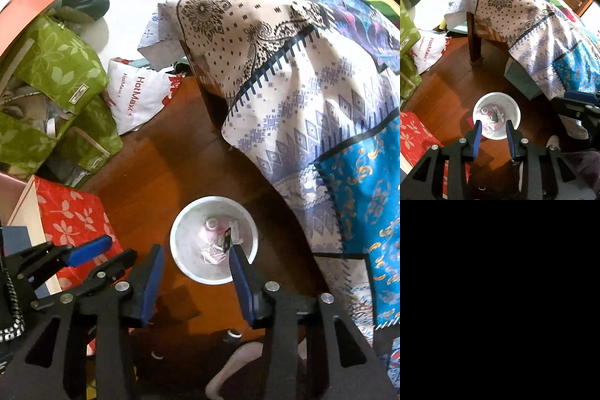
Q1. Compute the depth of the surface at (x=452, y=110) in camera coordinates. [cm]
A1. 50.7 centimetres

Q2. Looking at this photo, is the hanging patterned cloth near (x=548, y=46) or the dark green box near (x=519, y=80) farther from where the picture was taken?
A2. The dark green box

Q3. Would you say the table leg near (x=474, y=40) or the surface at (x=441, y=30) is farther from the camera?
A3. The surface at (x=441, y=30)

Q4. Guess how far the white round trash bin near (x=516, y=110) is from the lens. [cm]
A4. 39.0 centimetres

